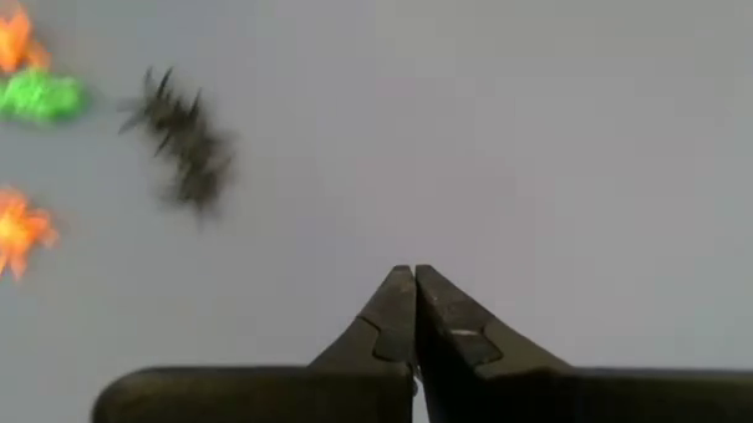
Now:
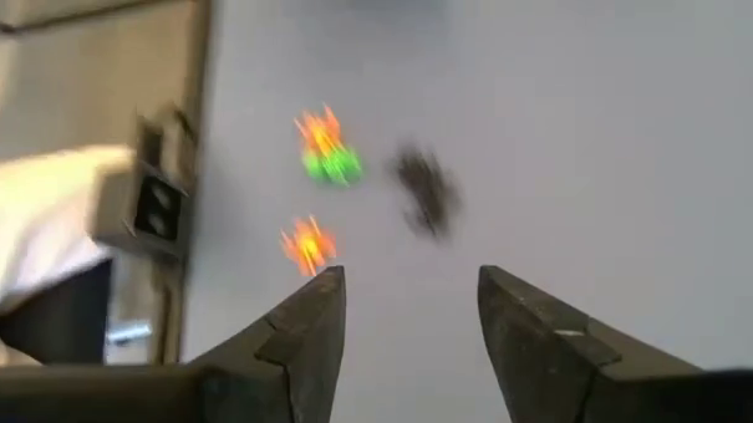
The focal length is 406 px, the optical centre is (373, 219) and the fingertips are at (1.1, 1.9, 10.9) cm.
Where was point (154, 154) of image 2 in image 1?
out of view
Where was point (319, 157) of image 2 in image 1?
out of view
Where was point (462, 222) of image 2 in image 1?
[235, 187]
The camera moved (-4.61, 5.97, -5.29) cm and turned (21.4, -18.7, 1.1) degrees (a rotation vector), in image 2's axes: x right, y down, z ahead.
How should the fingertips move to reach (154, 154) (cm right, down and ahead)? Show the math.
In image 1: out of view, so can't triangulate
Depth ≈ 25.5 cm
Right of the camera = (x − centre x) × depth ÷ focal length = (154 − 373) × 25.5 ÷ 406 = -13.8 cm
Down from the camera = (y − centre y) × depth ÷ focal length = (154 − 219) × 25.5 ÷ 406 = -4.1 cm
From the fingertips = (right, down, depth) − fingertips = (-13.8, -4.1, 25.5) − (1.1, 1.9, 10.9) = (-14.9, -6.0, 14.6) cm
Between the fingers? no
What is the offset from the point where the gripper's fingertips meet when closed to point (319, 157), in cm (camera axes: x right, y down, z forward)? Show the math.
In image 1: out of view, so can't triangulate
Depth ≈ 25.4 cm
Right of the camera = (x − centre x) × depth ÷ focal length = (319 − 373) × 25.4 ÷ 406 = -3.4 cm
Down from the camera = (y − centre y) × depth ÷ focal length = (157 − 219) × 25.4 ÷ 406 = -3.9 cm
From the fingertips = (right, down, depth) − fingertips = (-3.4, -3.9, 25.4) − (1.1, 1.9, 10.9) = (-4.5, -5.8, 14.5) cm
Between the fingers? no
